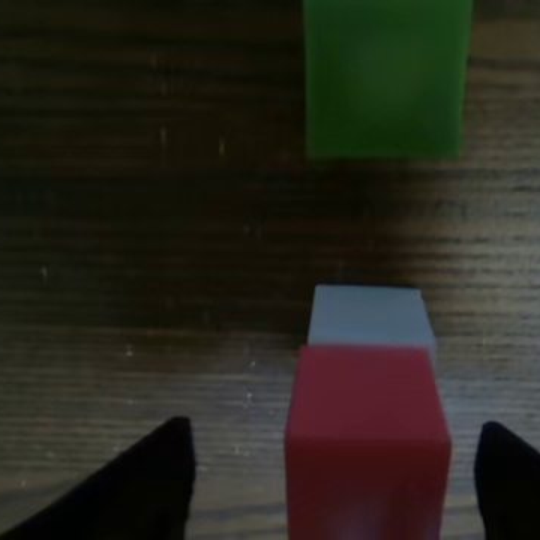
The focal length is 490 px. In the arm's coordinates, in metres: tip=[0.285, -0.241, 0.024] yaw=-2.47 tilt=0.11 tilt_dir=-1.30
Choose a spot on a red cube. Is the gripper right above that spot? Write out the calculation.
Red cube: pixel (363, 441)
Where the gripper would land: (329, 451)
Gap right in the picture ≈ 0.006 m
Gap up in the picture ≈ 0.018 m
Picture right, in the arm's axes = (cos(yaw), sin(yaw)) = (cos(-2.47), sin(-2.47)) = (-0.783, -0.622)
Picture up, in the arm's axes = (-sin(yaw), cos(yaw)) = (0.622, -0.783)
Move = gap right × picture right + gap up × picture up = 0.006 × (-0.783, -0.622) + 0.018 × (0.622, -0.783) = (0.006, -0.018) m
Goal = tip + move = (0.285, -0.241) + (0.006, -0.018) = (0.291, -0.259) m
Length of the move = √(0.006² + (-0.018)²) = 0.019 m
Lined up (within 0.02 m)? 0.019 < 0.02, so yes
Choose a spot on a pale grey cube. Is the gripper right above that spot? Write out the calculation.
Pale grey cube: pixel (371, 318)
Where the gripper would land: (329, 451)
Gap right in the picture ≈ 0.010 m
Gap up in the picture ≈ 0.020 m
Picture right, in the arm's axes = (cos(yaw), sin(yaw)) = (cos(-2.47), sin(-2.47)) = (-0.783, -0.622)
Picture up, in the arm's axes = (-sin(yaw), cos(yaw)) = (0.622, -0.783)
Move = gap right × picture right + gap up × picture up = 0.010 × (-0.783, -0.622) + 0.020 × (0.622, -0.783) = (0.005, -0.022) m
Goal = tip + move = (0.285, -0.241) + (0.005, -0.022) = (0.290, -0.263) m
Length of the move = √(0.005² + (-0.022)²) = 0.023 m
Lined up (within 0.02 m)? 0.023 ≥ 0.02, so no
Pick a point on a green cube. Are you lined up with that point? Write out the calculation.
Green cube: pixel (387, 75)
Where the gripper would land: (329, 451)
Gap right in the picture ≈ 0.011 m
Gap up in the picture ≈ 0.070 m
Picture right, in the arm's axes = (cos(yaw), sin(yaw)) = (cos(-2.47), sin(-2.47)) = (-0.783, -0.622)
Picture up, in the arm's axes = (-sin(yaw), cos(yaw)) = (0.622, -0.783)
Move = gap right × picture right + gap up × picture up = 0.011 × (-0.783, -0.622) + 0.070 × (0.622, -0.783) = (0.035, -0.062) m
Goal = tip + move = (0.285, -0.241) + (0.035, -0.062) = (0.320, -0.303) m
Length of the move = √(0.035² + (-0.062)²) = 0.071 m
Lined up (within 0.02 m)? 0.071 ≥ 0.02, so no
